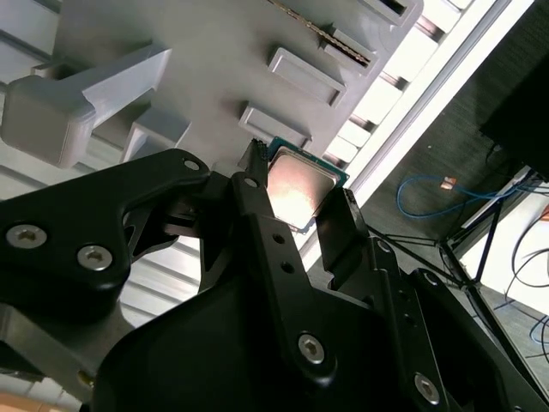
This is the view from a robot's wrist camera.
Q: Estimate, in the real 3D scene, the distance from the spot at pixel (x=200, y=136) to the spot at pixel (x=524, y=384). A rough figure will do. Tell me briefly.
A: Approximately 10 in.
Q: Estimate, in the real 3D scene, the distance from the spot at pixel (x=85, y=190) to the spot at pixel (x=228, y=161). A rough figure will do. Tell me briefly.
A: Approximately 9 in.
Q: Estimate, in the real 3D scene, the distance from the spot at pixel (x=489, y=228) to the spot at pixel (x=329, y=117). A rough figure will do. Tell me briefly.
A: Approximately 42 in.
